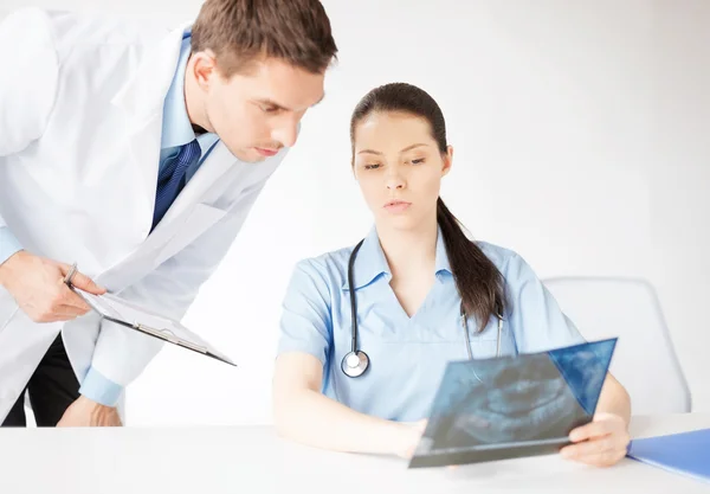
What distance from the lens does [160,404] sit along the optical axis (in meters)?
3.32

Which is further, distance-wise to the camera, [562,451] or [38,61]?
[38,61]

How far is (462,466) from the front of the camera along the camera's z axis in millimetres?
1010

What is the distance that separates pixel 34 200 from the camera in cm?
146

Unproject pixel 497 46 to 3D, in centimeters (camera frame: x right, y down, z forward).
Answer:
(58, -81, 340)

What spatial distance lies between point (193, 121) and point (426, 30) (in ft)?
6.99

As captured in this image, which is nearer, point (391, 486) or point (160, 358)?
point (391, 486)

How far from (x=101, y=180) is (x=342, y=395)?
55 centimetres

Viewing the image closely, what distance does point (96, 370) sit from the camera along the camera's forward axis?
1549 millimetres

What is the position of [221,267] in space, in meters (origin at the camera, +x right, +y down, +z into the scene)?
(-0.52, 0.08, 3.30)

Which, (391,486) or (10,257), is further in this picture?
(10,257)

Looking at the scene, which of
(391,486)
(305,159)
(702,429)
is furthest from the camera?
(305,159)

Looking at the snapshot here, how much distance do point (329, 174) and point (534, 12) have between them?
1.09 m

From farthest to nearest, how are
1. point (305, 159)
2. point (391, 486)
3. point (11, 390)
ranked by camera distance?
point (305, 159) > point (11, 390) > point (391, 486)

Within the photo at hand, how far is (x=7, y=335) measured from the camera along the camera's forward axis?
4.99 feet

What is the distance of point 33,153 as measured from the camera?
1430 mm

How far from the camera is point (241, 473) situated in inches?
38.9

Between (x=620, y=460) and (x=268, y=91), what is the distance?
27.0 inches

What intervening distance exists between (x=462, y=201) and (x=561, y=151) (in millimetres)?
471

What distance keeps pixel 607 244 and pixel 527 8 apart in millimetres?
1022

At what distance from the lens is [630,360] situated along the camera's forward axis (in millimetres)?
1601

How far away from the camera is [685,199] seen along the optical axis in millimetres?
3555

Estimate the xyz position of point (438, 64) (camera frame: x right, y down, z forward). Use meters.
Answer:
(0.33, -0.73, 3.37)
